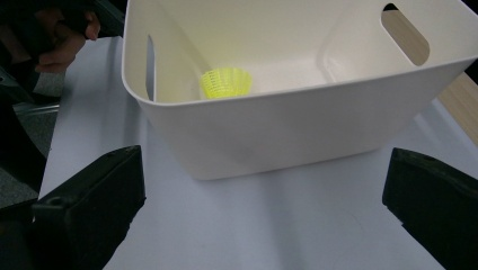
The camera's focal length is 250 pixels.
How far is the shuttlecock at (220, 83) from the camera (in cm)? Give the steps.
Real size ≈ 7.1 cm
Endpoints: (200, 83), (251, 83)
Size in the image = 251 − 200 = 51 px
Depth = focal length × real size / size in the image = 250 × 7.1 / 51 = 34.8 cm
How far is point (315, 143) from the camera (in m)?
0.22
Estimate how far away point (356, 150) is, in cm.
26.4
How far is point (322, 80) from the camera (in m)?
0.34
